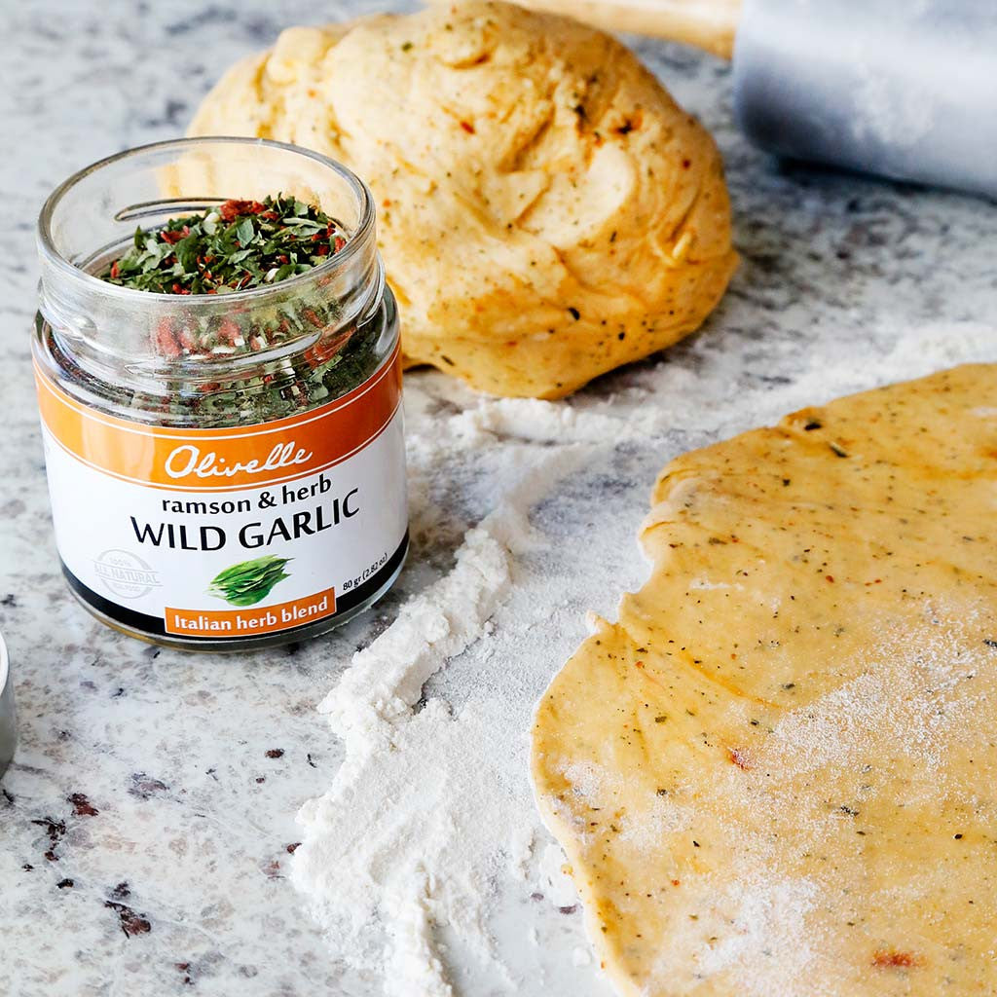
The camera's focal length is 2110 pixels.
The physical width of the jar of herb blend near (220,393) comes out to 7.1 centimeters.
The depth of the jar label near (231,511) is 40.9 centimeters.
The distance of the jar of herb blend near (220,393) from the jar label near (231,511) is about 2.3 centimeters.
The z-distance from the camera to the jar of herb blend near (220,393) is 40.4 centimeters.
